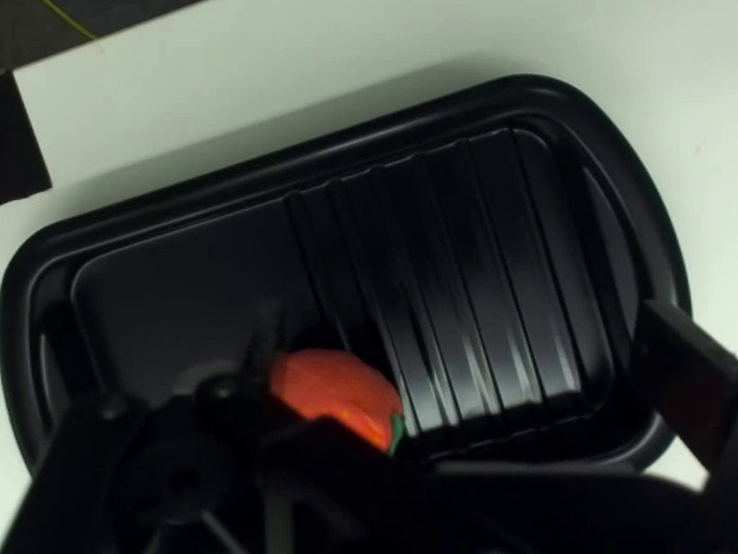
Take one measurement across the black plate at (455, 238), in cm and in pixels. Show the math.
True size ≈ 24.6 cm
Edge pixels: (8, 268), (684, 271)
Size in pixels = √((684 - 8)² + (271 - 268)²) = 676 px
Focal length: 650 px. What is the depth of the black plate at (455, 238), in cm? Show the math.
Distance from the camera = focal length × true size / size in pixels = 650 × 24.6 / 676 = 23.7 cm
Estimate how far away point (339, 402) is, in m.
0.227
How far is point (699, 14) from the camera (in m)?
0.244
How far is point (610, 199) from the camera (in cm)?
22.9
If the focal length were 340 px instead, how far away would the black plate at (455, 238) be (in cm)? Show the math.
Distance from the camera = focal length × true size / size in pixels = 340 × 24.6 / 676 = 12.4 cm
